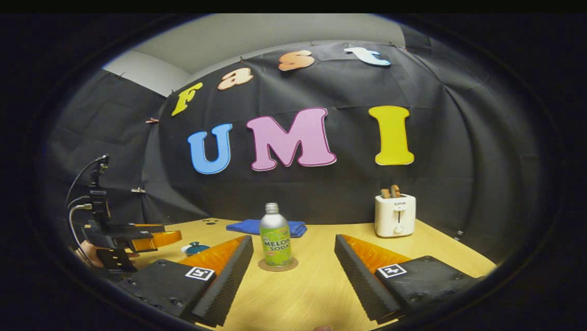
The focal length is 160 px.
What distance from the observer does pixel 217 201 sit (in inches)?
29.54

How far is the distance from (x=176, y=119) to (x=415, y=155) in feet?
4.098

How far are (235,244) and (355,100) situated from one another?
0.694m

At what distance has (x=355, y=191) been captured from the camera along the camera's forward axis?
592 millimetres

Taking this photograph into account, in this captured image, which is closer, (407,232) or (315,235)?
(407,232)

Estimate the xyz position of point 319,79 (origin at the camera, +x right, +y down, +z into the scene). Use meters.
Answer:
(0.123, -0.472, 0.621)

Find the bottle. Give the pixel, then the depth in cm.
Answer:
(275, 241), 29.2 cm

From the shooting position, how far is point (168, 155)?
27.10 inches

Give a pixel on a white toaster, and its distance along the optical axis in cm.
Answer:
(395, 215), 39.0 cm

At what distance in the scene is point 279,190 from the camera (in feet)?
2.191

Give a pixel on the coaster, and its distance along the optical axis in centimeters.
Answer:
(279, 269), 27.4 centimeters

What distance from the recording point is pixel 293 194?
2.145 feet

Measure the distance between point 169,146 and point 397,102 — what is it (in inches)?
47.73

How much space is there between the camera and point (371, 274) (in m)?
0.059

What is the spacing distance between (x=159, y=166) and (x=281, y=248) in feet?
2.870

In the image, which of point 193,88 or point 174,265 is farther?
point 193,88

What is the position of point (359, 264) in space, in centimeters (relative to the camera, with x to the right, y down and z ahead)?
(4.4, 7.0, 7.4)

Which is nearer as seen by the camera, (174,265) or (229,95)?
(174,265)

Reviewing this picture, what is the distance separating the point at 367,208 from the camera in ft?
1.896

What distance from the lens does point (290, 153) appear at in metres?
0.652
